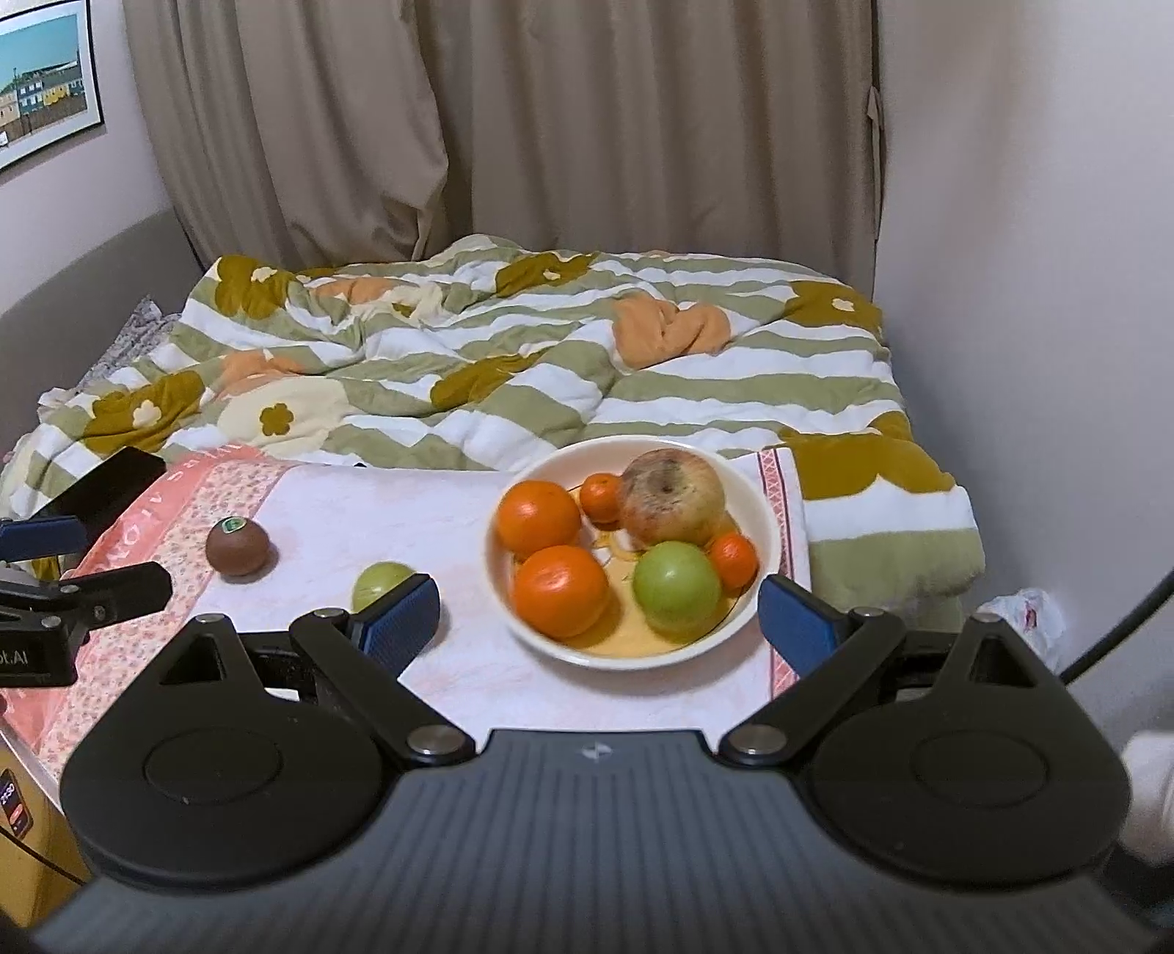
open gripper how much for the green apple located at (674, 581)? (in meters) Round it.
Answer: roughly 0.05 m
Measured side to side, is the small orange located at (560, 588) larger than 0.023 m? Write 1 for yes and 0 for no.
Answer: 1
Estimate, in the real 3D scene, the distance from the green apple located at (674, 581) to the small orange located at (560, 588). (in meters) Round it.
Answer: roughly 0.07 m
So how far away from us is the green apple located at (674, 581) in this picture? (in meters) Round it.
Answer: Estimated at 0.30 m.
